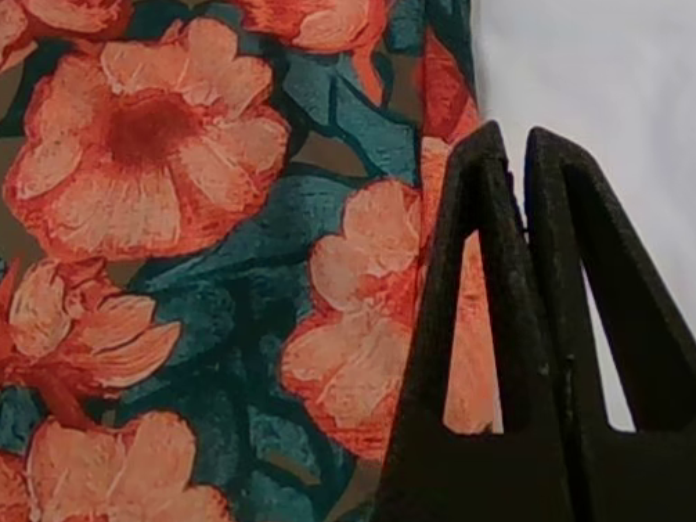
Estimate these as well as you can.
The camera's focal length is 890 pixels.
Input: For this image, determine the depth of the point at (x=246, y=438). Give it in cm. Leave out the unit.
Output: 27.3
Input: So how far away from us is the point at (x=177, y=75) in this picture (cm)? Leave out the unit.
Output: 33.6
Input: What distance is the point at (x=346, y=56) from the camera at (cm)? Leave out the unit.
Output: 33.4
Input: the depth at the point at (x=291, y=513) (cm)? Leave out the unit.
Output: 26.1
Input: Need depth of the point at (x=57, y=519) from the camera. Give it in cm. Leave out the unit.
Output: 27.4
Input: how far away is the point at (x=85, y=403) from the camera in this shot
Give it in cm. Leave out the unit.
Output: 28.7
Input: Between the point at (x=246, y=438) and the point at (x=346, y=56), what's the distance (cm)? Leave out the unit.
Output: 14.6
